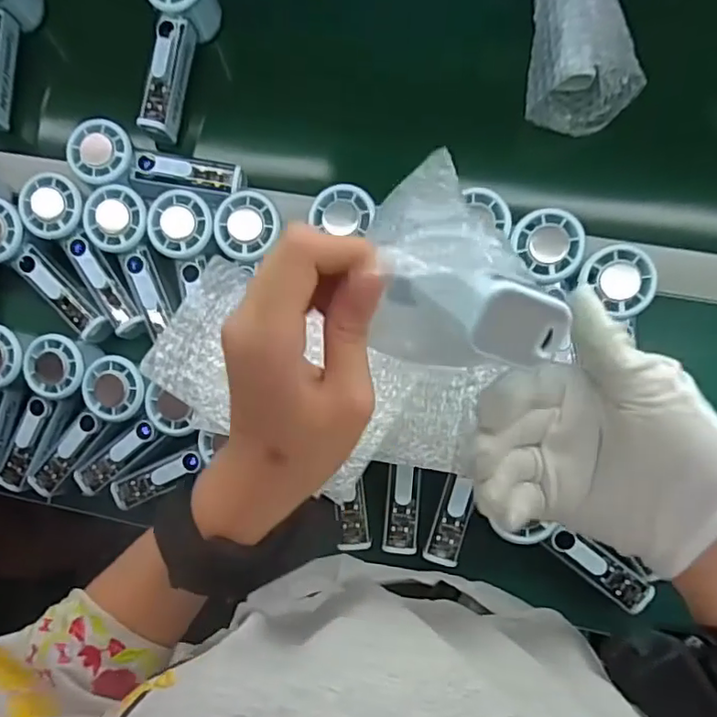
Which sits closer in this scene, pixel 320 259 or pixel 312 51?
pixel 320 259

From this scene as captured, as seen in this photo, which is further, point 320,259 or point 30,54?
point 30,54

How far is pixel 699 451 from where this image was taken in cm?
23.4

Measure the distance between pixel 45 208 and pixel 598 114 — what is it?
19.46 inches

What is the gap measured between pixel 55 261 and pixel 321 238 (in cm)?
42.9

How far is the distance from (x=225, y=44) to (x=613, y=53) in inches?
19.32

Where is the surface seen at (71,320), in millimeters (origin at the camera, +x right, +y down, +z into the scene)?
(-272, -30, 541)

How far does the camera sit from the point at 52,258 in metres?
0.549

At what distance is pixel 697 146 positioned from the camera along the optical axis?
66.3 centimetres

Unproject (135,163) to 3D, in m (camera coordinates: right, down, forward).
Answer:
(-0.206, -0.168, 0.547)

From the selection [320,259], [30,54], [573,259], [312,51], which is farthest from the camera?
[312,51]

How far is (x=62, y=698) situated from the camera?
236 mm

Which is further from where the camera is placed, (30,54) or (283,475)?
(30,54)

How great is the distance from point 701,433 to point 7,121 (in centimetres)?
66.9

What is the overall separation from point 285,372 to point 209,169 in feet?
1.264

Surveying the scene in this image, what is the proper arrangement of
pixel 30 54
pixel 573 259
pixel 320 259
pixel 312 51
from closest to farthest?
pixel 320 259
pixel 573 259
pixel 30 54
pixel 312 51

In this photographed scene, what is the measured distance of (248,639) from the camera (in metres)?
0.200

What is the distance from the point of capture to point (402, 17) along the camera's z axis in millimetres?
803

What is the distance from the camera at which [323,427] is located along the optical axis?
0.232m

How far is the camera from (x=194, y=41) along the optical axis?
1.965 feet

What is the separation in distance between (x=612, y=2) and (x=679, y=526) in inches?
18.13

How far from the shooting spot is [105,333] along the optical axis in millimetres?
546

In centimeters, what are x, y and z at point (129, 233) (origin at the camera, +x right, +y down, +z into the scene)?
(-20.6, -10.4, 52.6)
